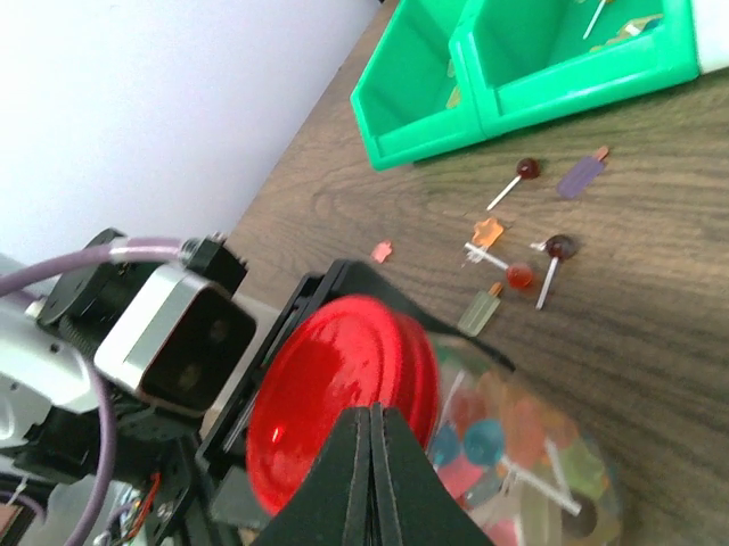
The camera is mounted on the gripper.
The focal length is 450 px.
Question: If the gripper sweeps from the far left of the camera view to the far right, does it pass the jar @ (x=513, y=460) after or before passing its current position?
Answer: after

Question: Is the jar the wrong answer to 'which is more to the right in this image, the jar or the red lid?'
Answer: no

